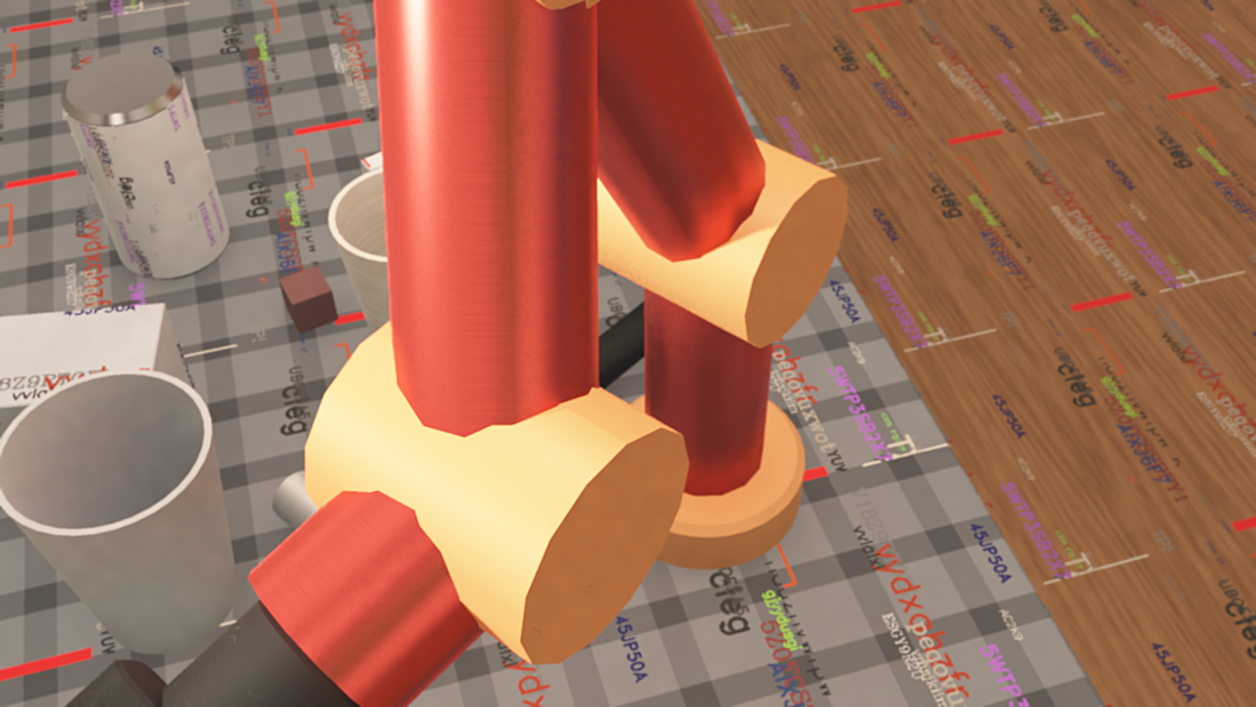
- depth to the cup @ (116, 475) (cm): 64.7
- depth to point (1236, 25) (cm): 211.5
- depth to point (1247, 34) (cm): 209.6
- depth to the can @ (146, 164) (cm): 75.6
